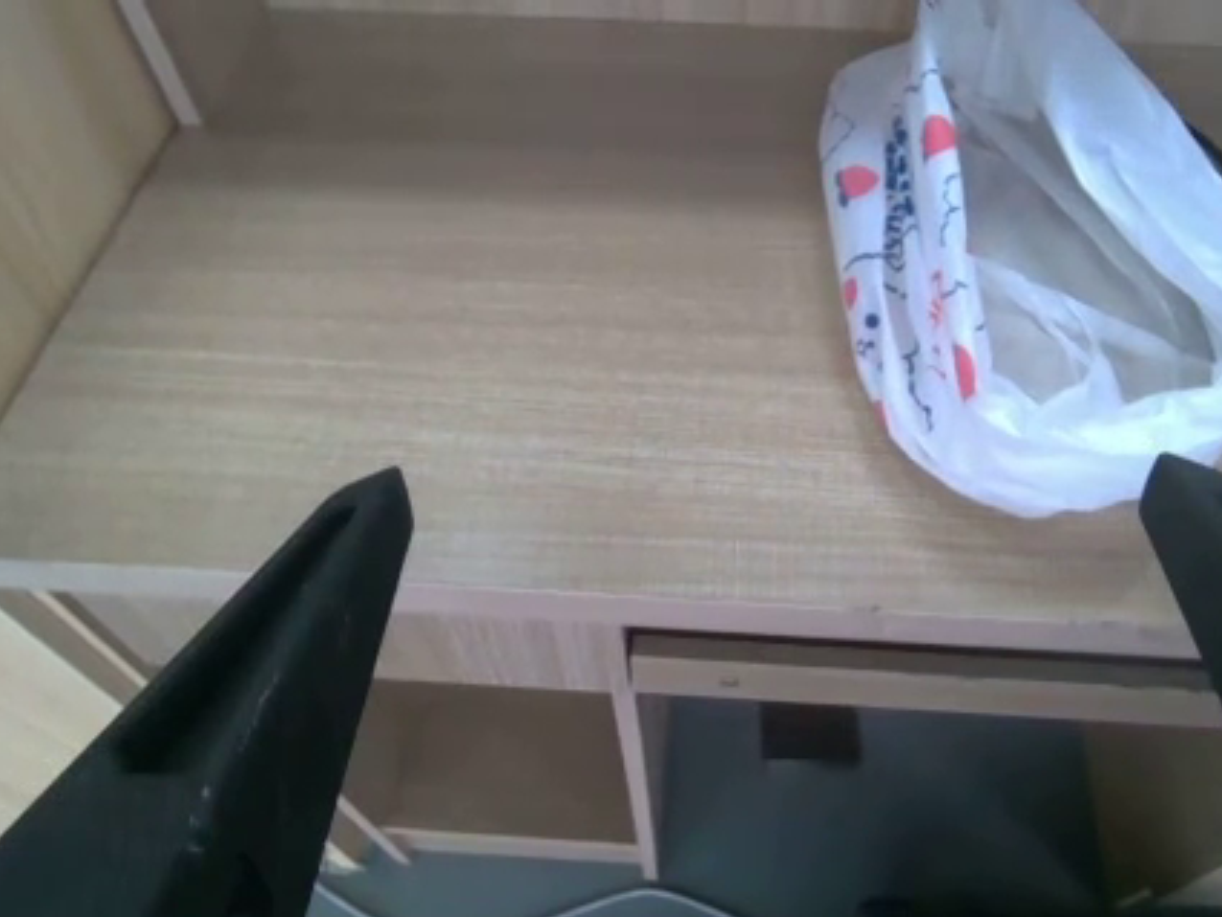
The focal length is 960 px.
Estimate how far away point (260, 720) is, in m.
0.087
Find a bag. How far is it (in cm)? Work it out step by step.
Pixel: (1030, 288)
Opposite edges: (852, 349), (1205, 156)
Size in the image = sqrt((1205 - 852)**2 + (349 - 156)**2) = 402 px
Real size ~ 20.1 cm
Depth = focal length * real size / size in the image = 960 * 20.1 / 402 = 48.0 cm
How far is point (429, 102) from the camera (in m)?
0.591
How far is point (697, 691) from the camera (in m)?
0.524
